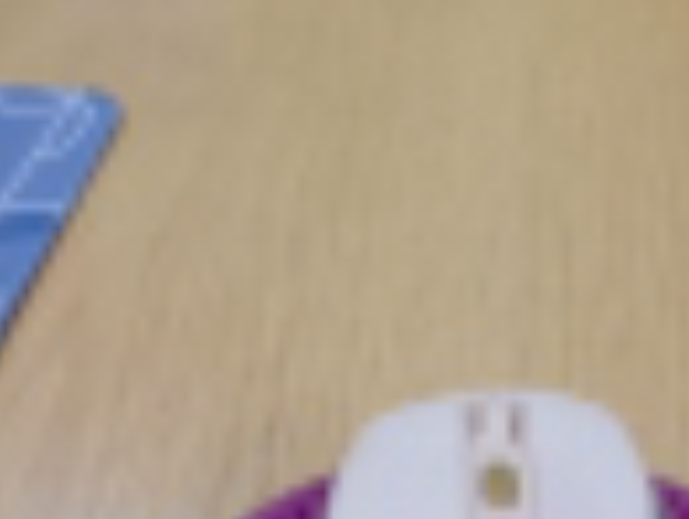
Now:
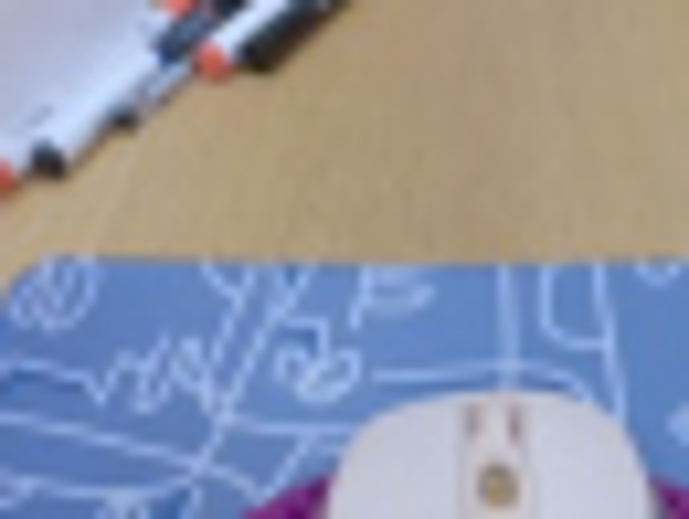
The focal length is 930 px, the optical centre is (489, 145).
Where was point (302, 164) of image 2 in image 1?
out of view
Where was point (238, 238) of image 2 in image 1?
out of view
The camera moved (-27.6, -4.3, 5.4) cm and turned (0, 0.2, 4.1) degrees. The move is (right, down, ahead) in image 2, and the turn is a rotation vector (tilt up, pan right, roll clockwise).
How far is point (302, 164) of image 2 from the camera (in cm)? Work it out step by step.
Same point in image 1: out of view, so can't triangulate
Depth by eye ≈ 32.6 cm
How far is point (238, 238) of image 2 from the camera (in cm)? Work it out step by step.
Same point in image 1: out of view, so can't triangulate
Depth by eye ≈ 29.6 cm
